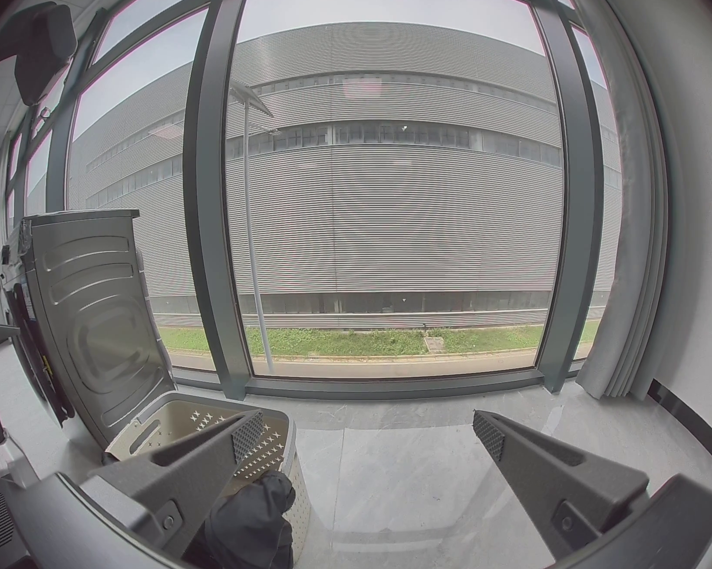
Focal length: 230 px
Seen from the camera, the surface at column 162, row 317 lies at a depth of 93.8 centimetres.
The surface at column 380, row 364 lies at a distance from the surface at column 162, row 317 of about 111.6 centimetres.
Along the camera's viewing axis, the surface at column 380, row 364 is 94.5 centimetres out.
For the surface at column 533, row 351 versus the surface at column 489, row 222, the deeper object is the surface at column 533, row 351.
Between the surface at column 158, row 354 and the surface at column 519, row 267, the more distant from the lens is the surface at column 519, row 267.
Measured from the camera, the surface at column 452, row 412 is 78.5 centimetres away.
